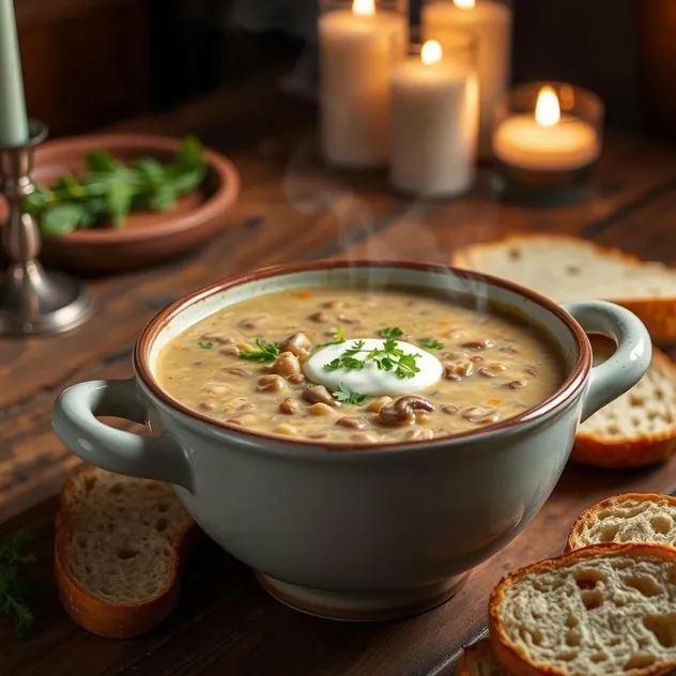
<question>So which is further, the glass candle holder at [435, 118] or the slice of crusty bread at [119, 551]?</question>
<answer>The glass candle holder</answer>
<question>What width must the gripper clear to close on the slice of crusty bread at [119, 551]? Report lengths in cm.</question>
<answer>Approximately 5.7 centimeters</answer>
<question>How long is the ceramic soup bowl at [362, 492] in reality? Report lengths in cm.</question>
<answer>Approximately 18.4 centimeters</answer>
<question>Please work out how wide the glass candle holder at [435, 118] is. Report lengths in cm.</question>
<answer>Approximately 4.5 centimeters</answer>
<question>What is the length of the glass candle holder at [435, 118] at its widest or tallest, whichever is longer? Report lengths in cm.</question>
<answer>Approximately 8.9 centimeters</answer>
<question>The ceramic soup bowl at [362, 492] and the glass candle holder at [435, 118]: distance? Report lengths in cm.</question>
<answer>Approximately 47.7 centimeters</answer>
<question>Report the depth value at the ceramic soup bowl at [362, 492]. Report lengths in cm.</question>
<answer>Approximately 59.2 centimeters</answer>
